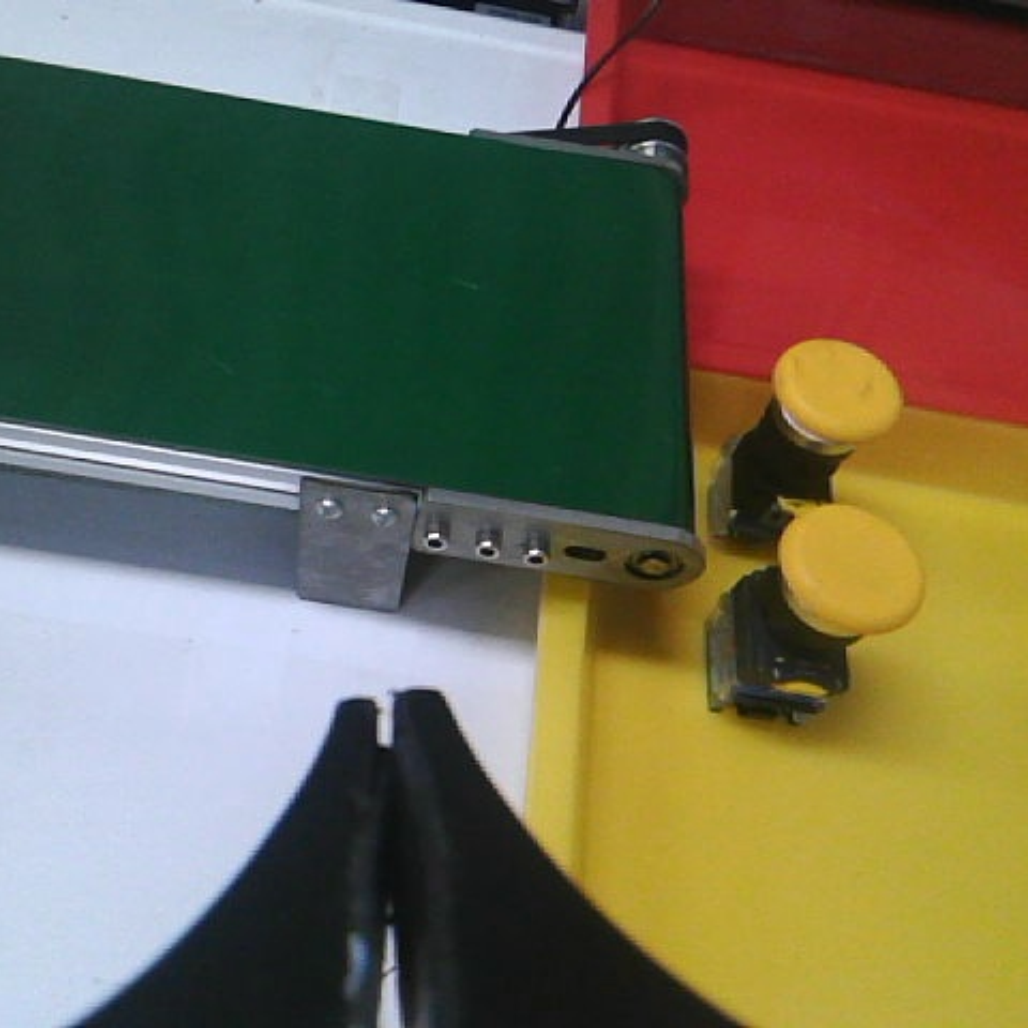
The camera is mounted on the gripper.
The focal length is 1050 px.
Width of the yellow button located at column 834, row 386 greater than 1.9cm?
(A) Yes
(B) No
(A) Yes
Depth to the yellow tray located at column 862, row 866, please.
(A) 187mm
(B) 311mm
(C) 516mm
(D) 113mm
(B) 311mm
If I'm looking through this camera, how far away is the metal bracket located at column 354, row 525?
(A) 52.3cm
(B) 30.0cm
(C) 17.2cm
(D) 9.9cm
(B) 30.0cm
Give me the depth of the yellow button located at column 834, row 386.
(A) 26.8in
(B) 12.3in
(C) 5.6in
(B) 12.3in
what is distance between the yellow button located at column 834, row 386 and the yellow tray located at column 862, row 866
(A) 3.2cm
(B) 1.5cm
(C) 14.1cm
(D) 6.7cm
(C) 14.1cm
